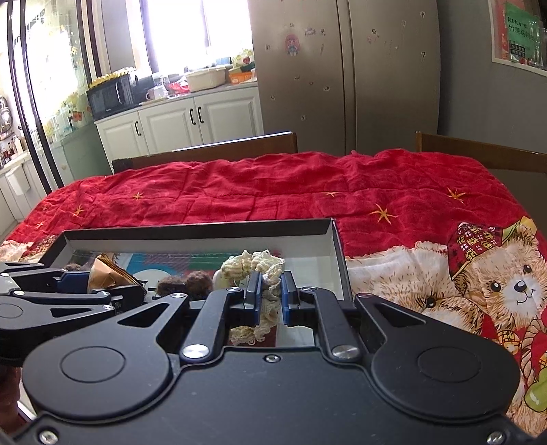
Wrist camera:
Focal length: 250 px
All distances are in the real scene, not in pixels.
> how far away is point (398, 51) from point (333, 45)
Around 311mm
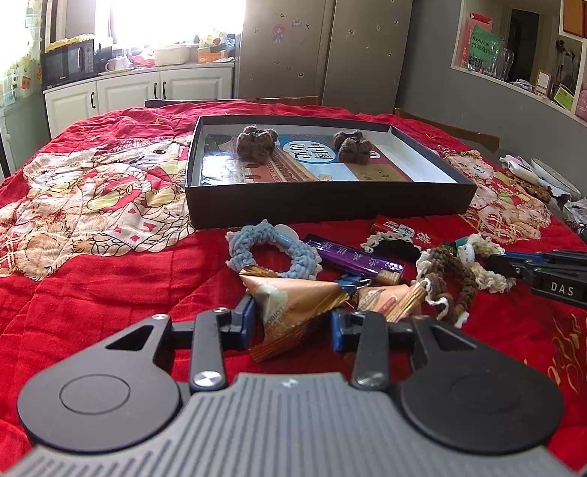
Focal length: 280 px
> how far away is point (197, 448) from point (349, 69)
Around 1581mm
